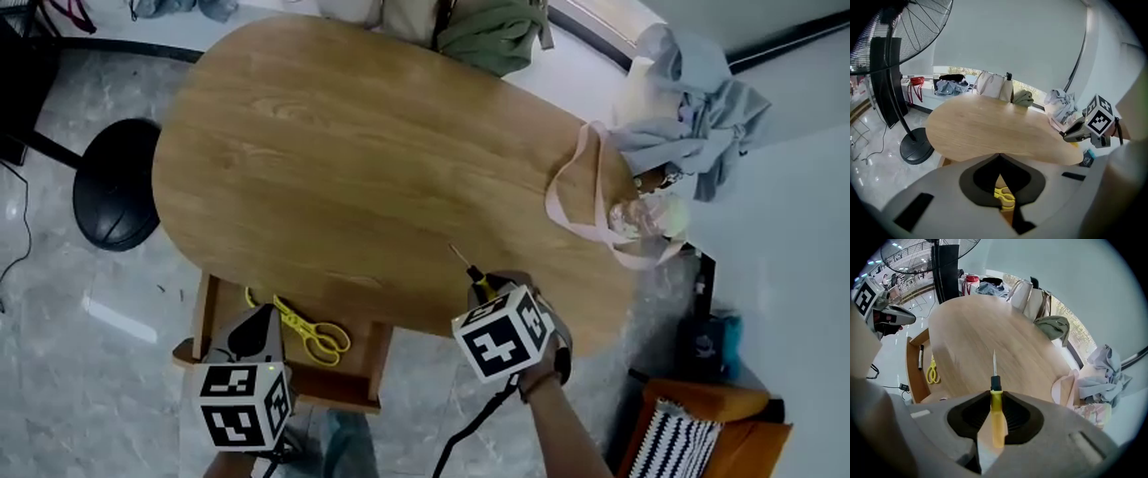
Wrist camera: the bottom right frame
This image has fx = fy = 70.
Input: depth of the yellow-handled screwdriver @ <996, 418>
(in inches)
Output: 3.8 inches
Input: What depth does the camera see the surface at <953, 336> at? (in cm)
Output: 22.1 centimeters
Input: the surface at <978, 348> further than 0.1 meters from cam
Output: yes
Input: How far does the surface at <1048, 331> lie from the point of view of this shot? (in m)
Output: 0.320 meters
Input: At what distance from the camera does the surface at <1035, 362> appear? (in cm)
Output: 24.5 centimeters
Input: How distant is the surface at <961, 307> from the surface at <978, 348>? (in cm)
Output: 28.8 centimeters
